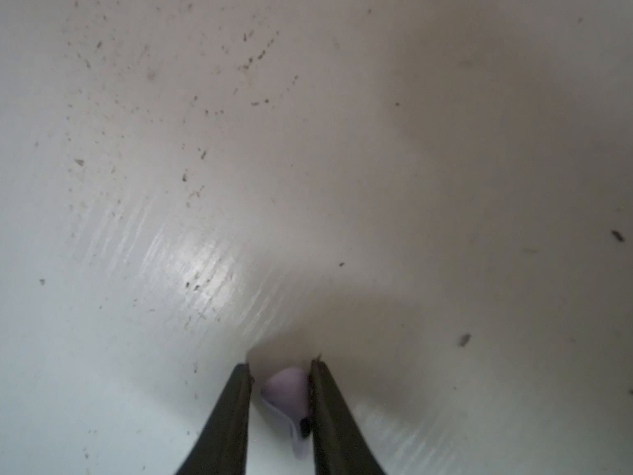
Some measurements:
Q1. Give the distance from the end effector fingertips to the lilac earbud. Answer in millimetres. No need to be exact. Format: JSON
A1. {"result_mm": 4}

